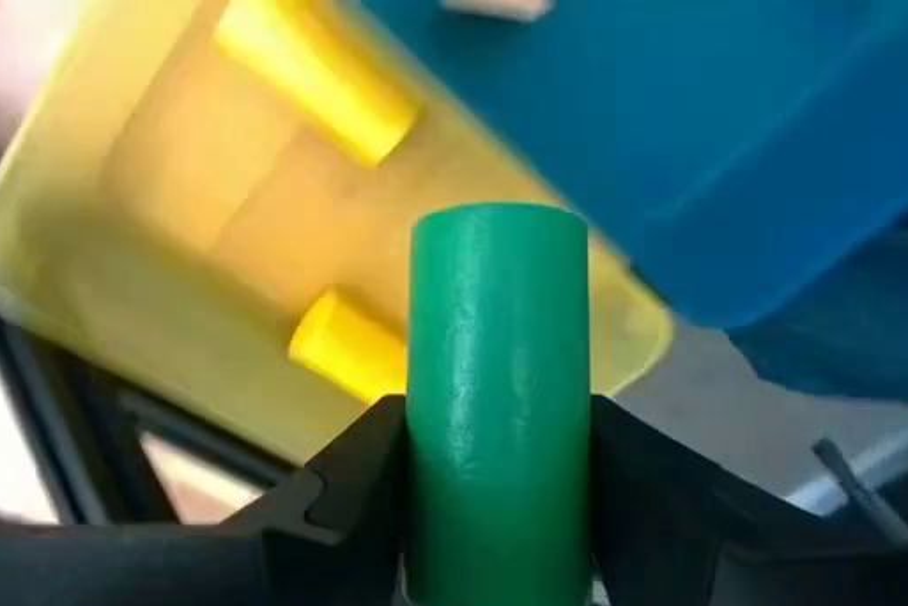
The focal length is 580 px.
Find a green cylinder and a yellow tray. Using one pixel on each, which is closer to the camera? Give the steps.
Green cylinder: at (498, 399), depth ≈ 8.3 cm
Yellow tray: at (82, 266), depth ≈ 19.4 cm
Compare the depths: 8.3 < 19.4
Closer: green cylinder
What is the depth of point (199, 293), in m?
0.23
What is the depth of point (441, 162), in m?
0.22
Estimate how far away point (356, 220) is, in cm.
22.9
